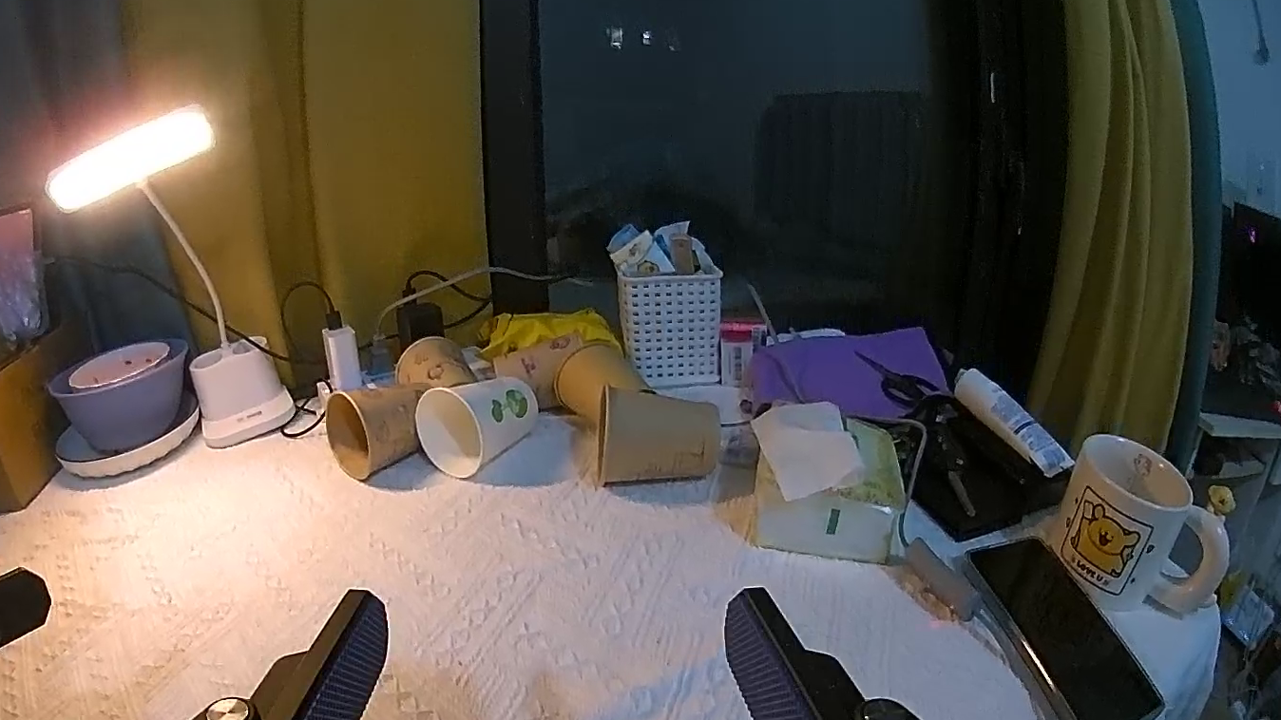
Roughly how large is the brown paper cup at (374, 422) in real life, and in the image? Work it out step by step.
Physical size ≈ 6.3 cm
Edge pixels: (372, 389), (379, 469)
Size in the image = √((379 − 372)² + (469 − 389)²) = 80 px
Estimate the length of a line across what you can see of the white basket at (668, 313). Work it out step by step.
Physical size ≈ 10.0 cm
Edge pixels: (622, 330), (719, 326)
Size in the image = √((719 − 622)² + (330 − 326)²) = 97 px
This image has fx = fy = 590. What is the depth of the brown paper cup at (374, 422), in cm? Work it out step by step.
Depth = focal length × physical size ÷ size in the image = 590 × 6.3 ÷ 80 = 46.5 cm
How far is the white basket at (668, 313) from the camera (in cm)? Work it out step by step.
Depth = focal length × physical size ÷ size in the image = 590 × 10.0 ÷ 97 = 60.8 cm
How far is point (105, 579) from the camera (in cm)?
32.2
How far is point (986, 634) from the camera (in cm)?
25.9
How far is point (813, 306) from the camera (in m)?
0.854
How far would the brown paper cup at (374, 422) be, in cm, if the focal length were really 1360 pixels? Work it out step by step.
Depth = focal length × physical size ÷ size in the image = 1360 × 6.3 ÷ 80 = 107.1 cm
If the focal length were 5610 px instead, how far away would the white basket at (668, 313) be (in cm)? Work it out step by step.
Depth = focal length × physical size ÷ size in the image = 5610 × 10.0 ÷ 97 = 578.4 cm
